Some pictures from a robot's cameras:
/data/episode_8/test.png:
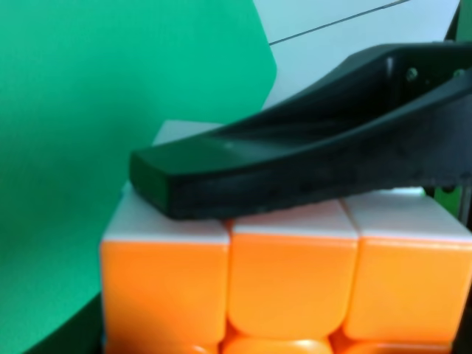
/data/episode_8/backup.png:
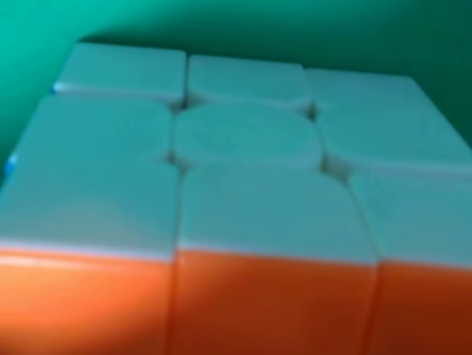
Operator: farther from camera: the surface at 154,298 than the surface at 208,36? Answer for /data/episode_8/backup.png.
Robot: No
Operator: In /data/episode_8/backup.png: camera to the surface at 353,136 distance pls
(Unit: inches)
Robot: 4 inches
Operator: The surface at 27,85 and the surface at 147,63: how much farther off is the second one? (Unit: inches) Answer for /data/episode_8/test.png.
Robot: 5 inches
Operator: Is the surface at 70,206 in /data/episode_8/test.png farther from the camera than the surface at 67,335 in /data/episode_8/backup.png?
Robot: Yes
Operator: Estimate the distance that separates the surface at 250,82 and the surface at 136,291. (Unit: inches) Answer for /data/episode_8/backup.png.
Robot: 2 inches
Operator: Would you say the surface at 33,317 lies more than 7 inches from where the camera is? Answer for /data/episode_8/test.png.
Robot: Yes
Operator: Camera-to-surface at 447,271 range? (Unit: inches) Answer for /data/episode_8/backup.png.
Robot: 3 inches
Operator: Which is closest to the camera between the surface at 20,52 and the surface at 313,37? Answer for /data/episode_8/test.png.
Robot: The surface at 20,52
